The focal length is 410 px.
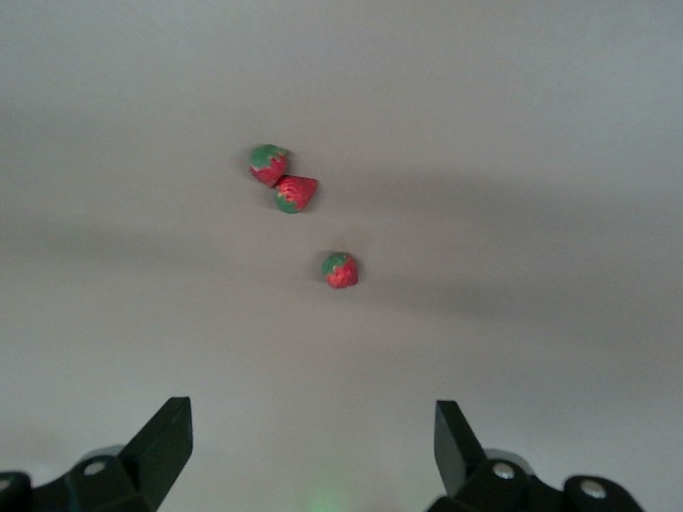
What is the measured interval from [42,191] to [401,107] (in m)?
0.329

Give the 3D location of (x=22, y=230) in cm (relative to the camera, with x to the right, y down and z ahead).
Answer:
(-30.2, -2.5, 38.4)

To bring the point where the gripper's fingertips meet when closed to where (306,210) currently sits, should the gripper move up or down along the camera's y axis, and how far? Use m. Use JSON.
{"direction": "up", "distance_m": 0.103}

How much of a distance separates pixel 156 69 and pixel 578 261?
1.377ft

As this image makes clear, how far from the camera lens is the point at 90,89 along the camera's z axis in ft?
1.104

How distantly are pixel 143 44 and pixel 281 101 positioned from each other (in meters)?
0.115

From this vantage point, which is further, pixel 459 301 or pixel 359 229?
pixel 459 301

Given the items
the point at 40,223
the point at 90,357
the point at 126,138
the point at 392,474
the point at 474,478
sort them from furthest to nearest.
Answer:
the point at 392,474 → the point at 90,357 → the point at 40,223 → the point at 126,138 → the point at 474,478

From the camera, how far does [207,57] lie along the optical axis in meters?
0.329

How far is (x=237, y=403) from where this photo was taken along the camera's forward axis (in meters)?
0.470

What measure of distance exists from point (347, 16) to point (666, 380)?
508mm

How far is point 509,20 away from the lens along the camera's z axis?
321mm

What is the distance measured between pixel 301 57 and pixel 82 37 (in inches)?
6.77

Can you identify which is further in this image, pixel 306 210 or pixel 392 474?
pixel 392 474

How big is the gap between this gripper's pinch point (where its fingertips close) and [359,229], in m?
0.243

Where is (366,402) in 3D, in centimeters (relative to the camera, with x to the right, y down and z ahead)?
(2.6, 16.6, 47.1)

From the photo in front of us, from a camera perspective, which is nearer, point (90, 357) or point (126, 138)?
point (126, 138)

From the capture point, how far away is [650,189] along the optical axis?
1.227ft

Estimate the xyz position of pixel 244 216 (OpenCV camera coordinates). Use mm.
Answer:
(-92, -39, 383)

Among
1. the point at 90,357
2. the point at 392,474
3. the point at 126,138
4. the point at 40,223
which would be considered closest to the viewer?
the point at 126,138

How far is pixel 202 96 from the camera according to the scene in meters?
0.341

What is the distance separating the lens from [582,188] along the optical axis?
374 millimetres

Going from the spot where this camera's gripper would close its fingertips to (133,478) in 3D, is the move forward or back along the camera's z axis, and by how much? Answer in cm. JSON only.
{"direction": "back", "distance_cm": 5.2}

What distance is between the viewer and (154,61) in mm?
329

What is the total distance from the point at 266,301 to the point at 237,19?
0.250 meters

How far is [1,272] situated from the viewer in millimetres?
401

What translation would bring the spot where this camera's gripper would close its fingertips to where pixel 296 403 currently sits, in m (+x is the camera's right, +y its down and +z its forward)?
(-0.044, 0.107, 0.307)
